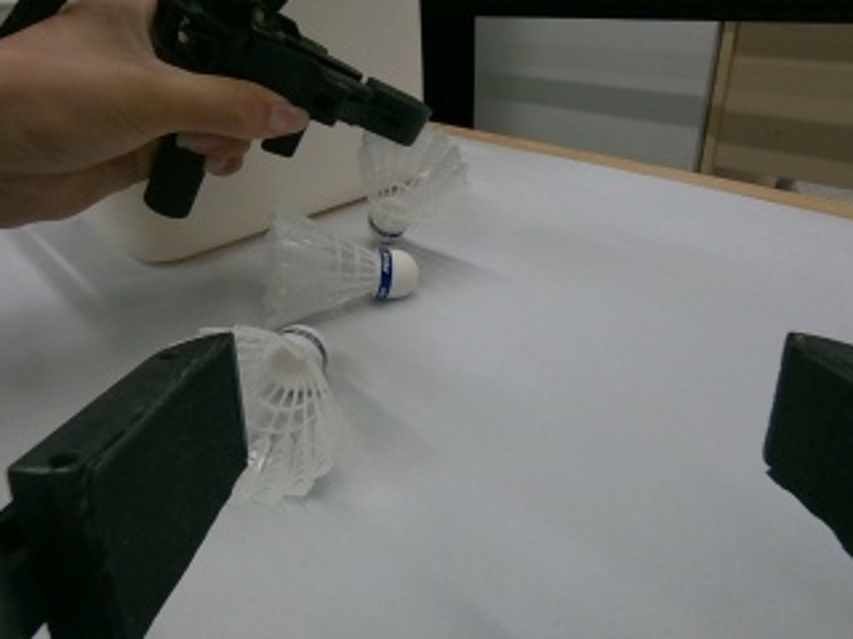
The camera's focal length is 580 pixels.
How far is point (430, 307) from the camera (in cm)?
30.3
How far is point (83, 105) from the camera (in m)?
0.216
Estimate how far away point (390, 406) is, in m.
0.234
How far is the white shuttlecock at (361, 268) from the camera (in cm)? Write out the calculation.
Real span ≈ 7.5 cm
Edge pixels: (265, 268), (417, 268)
Span in the image = 417 − 265 = 152 px
Depth = focal length × real span ÷ span in the image = 580 × 7.5 ÷ 152 = 28.6 cm
